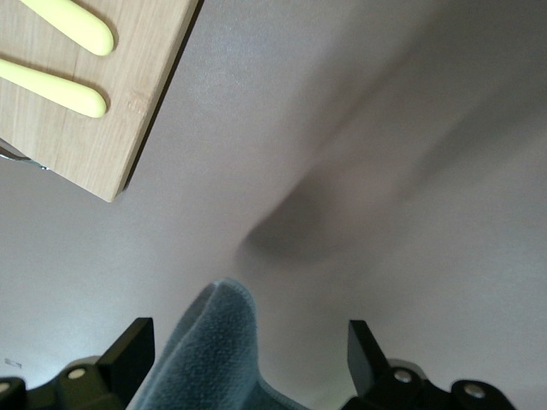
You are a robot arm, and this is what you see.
In this photo, does the cloth at pixel 205,358 lie less than 3 inches from the point the shot was taken from? No.
In this photo, does the spot at 160,296 lie less than 6 inches from the point the shot was taken from? No.
In this photo, does the spot at 444,238 lie less than 20 inches from the point the shot was taken from? Yes.
In this photo, does the spot at 125,142 lie less than 6 inches from the point the shot was taken from? No.
In this photo, does the spot at 384,343 lie less than 20 inches from the point the shot was taken from? Yes.
In this photo, does the spot at 122,108 lie less than 20 inches from the point the shot was taken from? Yes.
I'd like the distance from the camera to the spot at 26,85. It's about 9.2 inches away.
the camera and the spot at 145,84 less than 4 inches apart? No.
